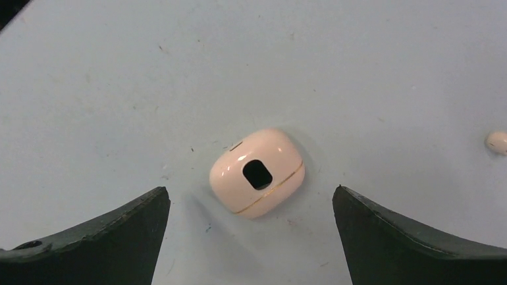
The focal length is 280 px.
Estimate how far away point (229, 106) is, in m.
0.163
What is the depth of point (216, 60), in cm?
15.3
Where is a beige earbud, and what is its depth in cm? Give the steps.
Location: (257, 172)
Edge pixels: (220, 201), (294, 146)
Size in pixels = sqrt((294 - 220)**2 + (201 - 146)**2) = 92 px
Real size ~ 5.3 cm
Distance from the camera = focal length * real size / size in pixels = 280 * 5.3 / 92 = 16.1 cm
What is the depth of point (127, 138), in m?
0.155
